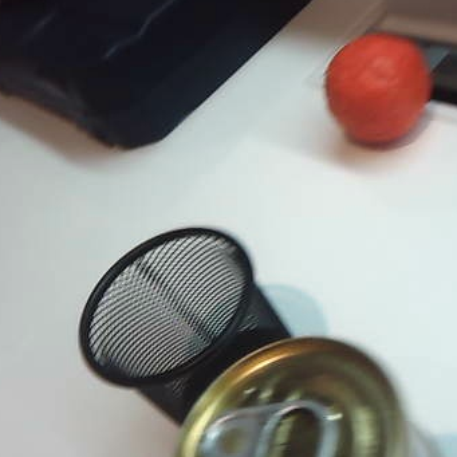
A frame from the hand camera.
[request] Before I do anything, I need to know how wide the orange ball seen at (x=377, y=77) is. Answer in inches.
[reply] 2.7 in
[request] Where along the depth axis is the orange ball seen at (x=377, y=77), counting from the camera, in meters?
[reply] 0.400 m
